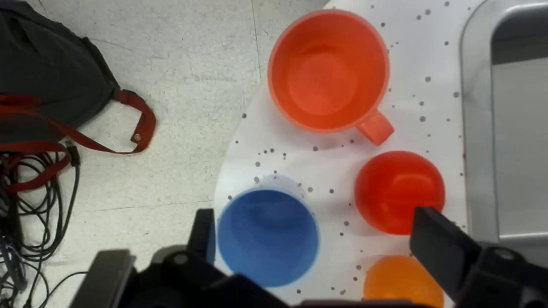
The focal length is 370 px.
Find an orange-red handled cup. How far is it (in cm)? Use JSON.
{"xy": [328, 72], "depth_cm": 21.2}
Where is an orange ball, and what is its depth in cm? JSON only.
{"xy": [402, 280], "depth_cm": 19.9}
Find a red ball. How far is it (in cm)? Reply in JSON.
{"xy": [400, 192], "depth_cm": 18.5}
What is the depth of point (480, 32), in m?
0.20
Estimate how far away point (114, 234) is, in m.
0.86
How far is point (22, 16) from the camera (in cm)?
60.5
